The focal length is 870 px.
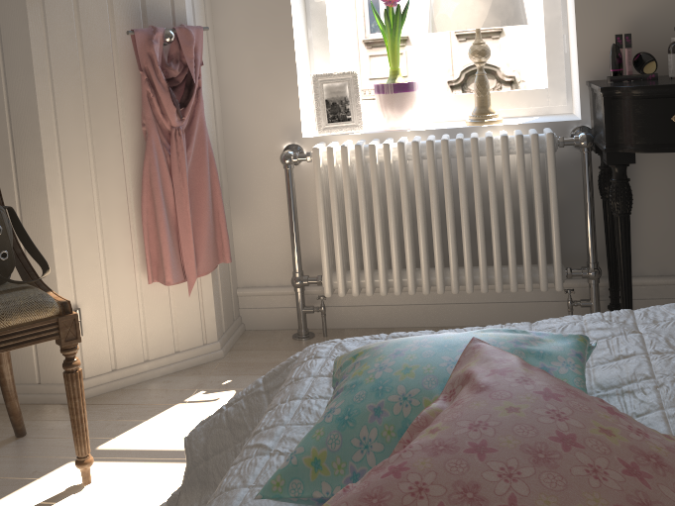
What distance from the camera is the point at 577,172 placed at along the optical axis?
2957 millimetres

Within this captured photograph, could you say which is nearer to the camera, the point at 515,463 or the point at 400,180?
the point at 515,463

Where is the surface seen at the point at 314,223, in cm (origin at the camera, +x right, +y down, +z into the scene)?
(-8, -11, 315)

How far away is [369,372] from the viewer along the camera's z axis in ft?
3.49

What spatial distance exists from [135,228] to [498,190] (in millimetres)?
1222

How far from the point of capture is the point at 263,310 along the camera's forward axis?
3.24 m

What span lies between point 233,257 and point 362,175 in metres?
0.61

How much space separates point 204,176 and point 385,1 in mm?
901

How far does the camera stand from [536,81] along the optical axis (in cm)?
315

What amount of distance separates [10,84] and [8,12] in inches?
8.4

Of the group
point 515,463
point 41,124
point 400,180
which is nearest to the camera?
point 515,463

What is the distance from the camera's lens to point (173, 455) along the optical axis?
2.32m

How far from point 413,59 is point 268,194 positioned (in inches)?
29.0

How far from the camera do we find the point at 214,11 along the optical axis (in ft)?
9.89

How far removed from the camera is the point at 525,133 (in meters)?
2.95

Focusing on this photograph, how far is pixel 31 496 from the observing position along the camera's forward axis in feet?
7.11

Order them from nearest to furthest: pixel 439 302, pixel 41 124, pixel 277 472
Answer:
pixel 277 472, pixel 41 124, pixel 439 302

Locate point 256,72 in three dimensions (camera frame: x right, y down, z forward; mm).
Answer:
(-288, -637, 3046)

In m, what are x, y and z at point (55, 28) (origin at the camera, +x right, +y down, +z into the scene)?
(-0.84, -0.66, 2.51)

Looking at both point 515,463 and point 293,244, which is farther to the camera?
point 293,244

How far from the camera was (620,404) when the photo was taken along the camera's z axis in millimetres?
1161

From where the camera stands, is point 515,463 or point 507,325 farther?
point 507,325

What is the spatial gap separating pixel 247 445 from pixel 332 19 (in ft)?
7.52
